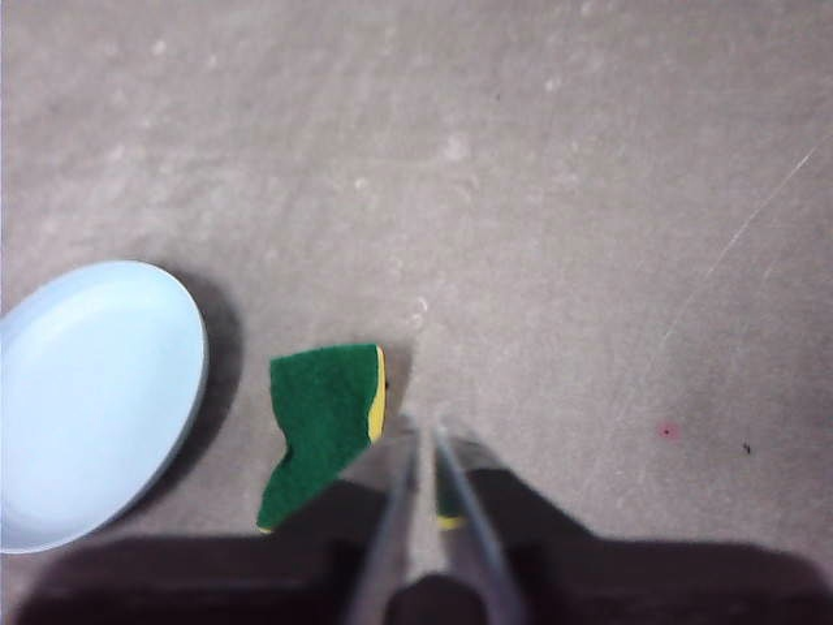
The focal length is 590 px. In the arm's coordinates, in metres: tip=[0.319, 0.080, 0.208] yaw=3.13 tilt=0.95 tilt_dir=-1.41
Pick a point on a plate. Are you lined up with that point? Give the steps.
Plate: pixel (106, 350)
Going straight down, the gripper lands at: (509, 565)
Offset right in the image: about -0.278 m
Offset up in the image: about 0.149 m
Image right, in the arm's axes = (cos(yaw), sin(yaw)) = (cos(3.13), sin(3.13)) = (-1.000, 0.012)
Image up, in the arm's axes = (-sin(yaw), cos(yaw)) = (-0.012, -1.000)
Move = offset right * image right + offset up * image up = -0.278 * (-1.000, 0.012) + 0.149 * (-0.012, -1.000) = (0.276, -0.152) m
Goal = tip + move = (0.319, 0.080) + (0.276, -0.152) = (0.595, -0.072) m
Distance to move = sqrt(0.276^2 + (-0.152)^2) = 0.315 m
Lined up (within 0.02 m)? 0.315 >= 0.02, so no
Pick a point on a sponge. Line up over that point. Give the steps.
Sponge: pixel (328, 391)
Going straight down, the gripper lands at: (509, 565)
Offset right in the image: about -0.091 m
Offset up in the image: about 0.085 m
Image right, in the arm's axes = (cos(yaw), sin(yaw)) = (cos(3.13), sin(3.13)) = (-1.000, 0.012)
Image up, in the arm's axes = (-sin(yaw), cos(yaw)) = (-0.012, -1.000)
Move = offset right * image right + offset up * image up = -0.091 * (-1.000, 0.012) + 0.085 * (-0.012, -1.000) = (0.090, -0.086) m
Goal = tip + move = (0.319, 0.080) + (0.090, -0.086) = (0.409, -0.006) m
Distance to move = sqrt(0.090^2 + (-0.086)^2) = 0.124 m
Lined up before moving (within 0.02 m)? 0.124 >= 0.02, so no
